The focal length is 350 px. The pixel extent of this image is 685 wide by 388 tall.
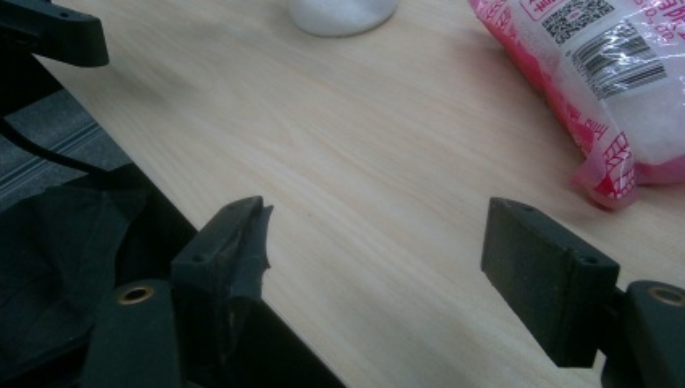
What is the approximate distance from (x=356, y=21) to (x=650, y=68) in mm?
160

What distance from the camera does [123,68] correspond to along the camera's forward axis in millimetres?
251

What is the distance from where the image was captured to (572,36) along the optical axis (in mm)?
144

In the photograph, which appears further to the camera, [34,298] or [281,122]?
[34,298]

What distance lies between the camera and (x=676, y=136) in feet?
0.401

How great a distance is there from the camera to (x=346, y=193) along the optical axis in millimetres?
161

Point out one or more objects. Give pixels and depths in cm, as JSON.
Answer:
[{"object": "bag", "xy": [596, 73], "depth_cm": 13.2}]

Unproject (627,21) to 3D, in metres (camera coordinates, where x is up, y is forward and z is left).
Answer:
(0.064, 0.131, -0.107)

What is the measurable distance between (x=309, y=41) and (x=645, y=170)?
7.87 inches

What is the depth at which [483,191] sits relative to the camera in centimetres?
15.2

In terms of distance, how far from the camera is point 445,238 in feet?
0.464

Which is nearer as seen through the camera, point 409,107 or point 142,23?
point 409,107

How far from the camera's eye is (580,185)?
0.148 meters

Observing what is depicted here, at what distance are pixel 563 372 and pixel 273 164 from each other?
0.142 metres

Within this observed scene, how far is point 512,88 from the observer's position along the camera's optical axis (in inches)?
7.42

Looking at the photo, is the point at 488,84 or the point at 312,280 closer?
the point at 312,280

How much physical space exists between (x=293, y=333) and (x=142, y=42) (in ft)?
0.841

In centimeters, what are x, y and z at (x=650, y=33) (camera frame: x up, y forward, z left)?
(5.8, 12.6, -11.1)
